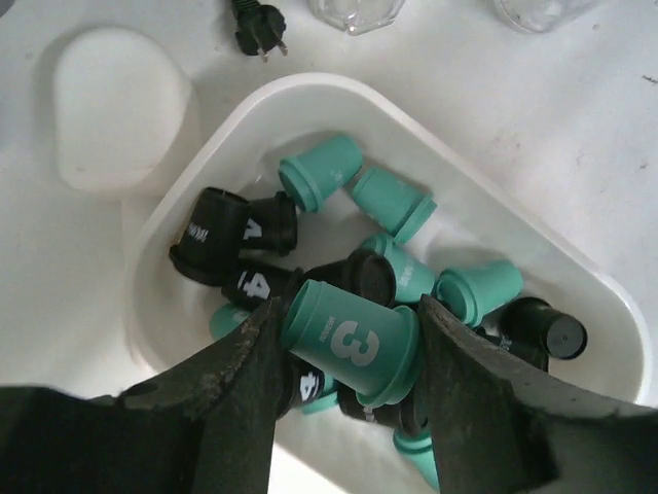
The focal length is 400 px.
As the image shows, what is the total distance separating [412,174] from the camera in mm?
223

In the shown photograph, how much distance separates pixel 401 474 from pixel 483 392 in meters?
0.182

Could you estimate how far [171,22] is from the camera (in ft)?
0.745

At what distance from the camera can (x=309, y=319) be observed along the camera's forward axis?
0.125 metres

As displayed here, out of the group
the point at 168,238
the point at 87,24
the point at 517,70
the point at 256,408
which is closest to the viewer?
the point at 256,408

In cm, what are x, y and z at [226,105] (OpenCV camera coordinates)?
(-6.0, -8.3, 23.1)

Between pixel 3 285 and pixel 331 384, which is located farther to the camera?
pixel 3 285

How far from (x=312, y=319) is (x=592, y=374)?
19.0 centimetres

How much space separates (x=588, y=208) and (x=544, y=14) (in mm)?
123

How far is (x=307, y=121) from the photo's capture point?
0.213 m

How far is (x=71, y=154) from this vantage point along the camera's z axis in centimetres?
18.5

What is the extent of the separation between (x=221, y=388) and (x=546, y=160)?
24.8cm

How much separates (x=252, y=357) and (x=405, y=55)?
0.212m

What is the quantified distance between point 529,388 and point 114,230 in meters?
0.226

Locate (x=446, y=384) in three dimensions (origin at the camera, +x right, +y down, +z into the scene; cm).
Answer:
(2.9, 3.4, 10.0)

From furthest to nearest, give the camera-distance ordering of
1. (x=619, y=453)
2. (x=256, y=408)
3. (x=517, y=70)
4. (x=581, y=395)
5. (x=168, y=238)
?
(x=517, y=70) > (x=168, y=238) > (x=256, y=408) > (x=581, y=395) > (x=619, y=453)

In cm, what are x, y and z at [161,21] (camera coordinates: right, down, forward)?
(-9.6, -12.9, 22.7)

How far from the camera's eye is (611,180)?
0.254 m

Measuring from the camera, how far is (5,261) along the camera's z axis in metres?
0.223

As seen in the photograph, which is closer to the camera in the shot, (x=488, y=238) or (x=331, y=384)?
(x=331, y=384)

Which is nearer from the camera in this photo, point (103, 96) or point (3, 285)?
point (103, 96)

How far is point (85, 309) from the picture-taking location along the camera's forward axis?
228 millimetres

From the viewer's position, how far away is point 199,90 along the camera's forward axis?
230 millimetres
